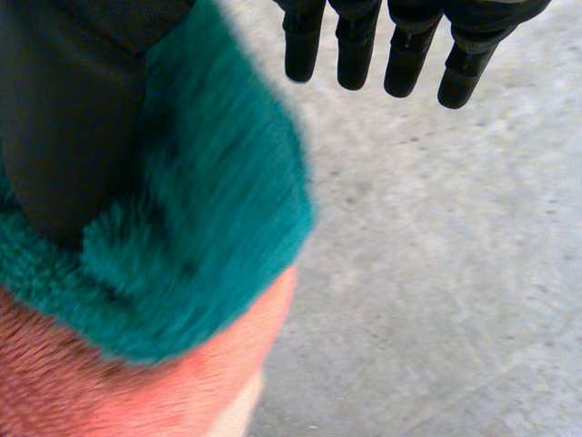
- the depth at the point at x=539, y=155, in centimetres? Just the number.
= 59.4
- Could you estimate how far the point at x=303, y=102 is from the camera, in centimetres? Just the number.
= 55.3
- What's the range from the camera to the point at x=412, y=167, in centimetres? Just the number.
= 58.8
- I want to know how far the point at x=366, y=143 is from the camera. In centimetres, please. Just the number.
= 57.4
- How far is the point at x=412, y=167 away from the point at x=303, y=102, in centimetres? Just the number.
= 20.7
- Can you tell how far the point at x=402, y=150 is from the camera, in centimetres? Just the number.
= 58.0
